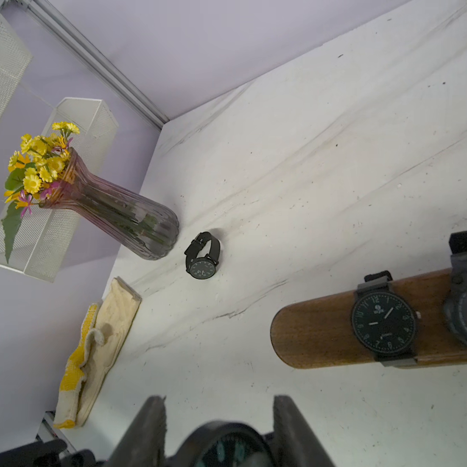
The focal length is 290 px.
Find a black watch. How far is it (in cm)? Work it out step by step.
Position in the image: (202, 266)
Opposite edges: (198, 278), (205, 231)
Size in pixels = √((205 - 198)² + (278 - 231)²) = 48 px
Physical size ≈ 7.2 cm
Depth = focal length · physical size / size in pixels = 290 · 7.2 / 48 = 43.5 cm
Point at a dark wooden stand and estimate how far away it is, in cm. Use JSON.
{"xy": [313, 338], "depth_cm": 22.7}
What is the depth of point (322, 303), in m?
0.228
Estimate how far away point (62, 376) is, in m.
0.620
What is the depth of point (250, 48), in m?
0.548
